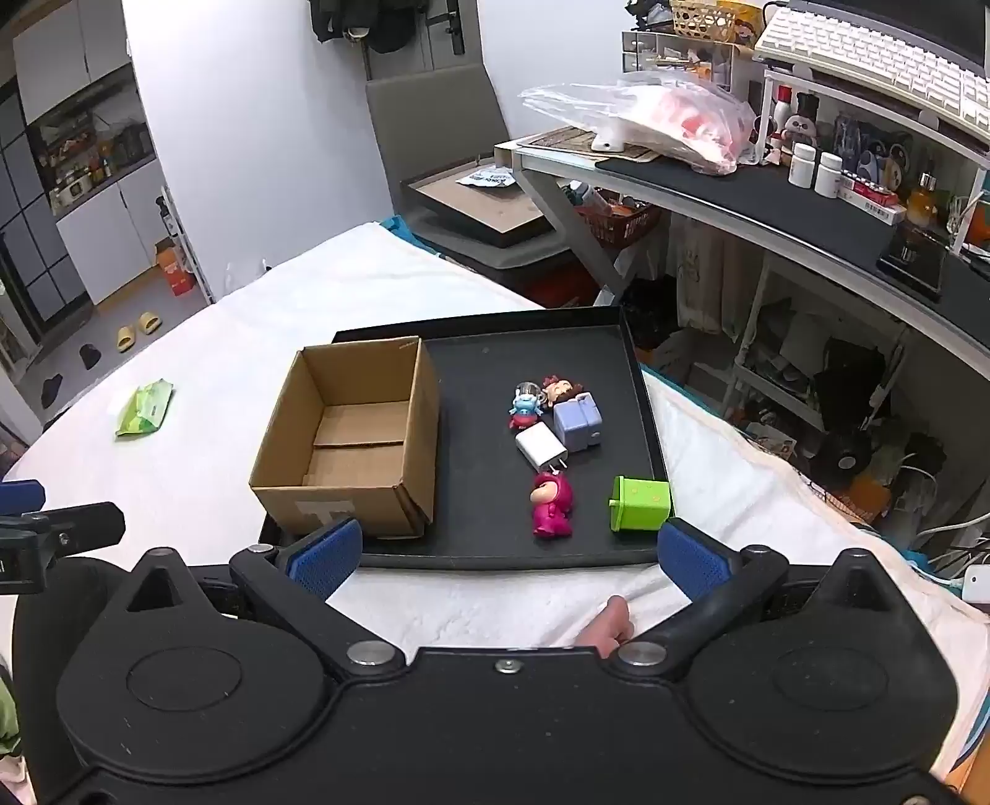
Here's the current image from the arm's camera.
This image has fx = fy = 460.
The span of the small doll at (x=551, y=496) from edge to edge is 4 centimeters.
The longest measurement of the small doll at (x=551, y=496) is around 6 centimeters.
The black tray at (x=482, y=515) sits 43 centimeters from the camera.
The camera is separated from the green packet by 54 centimeters.
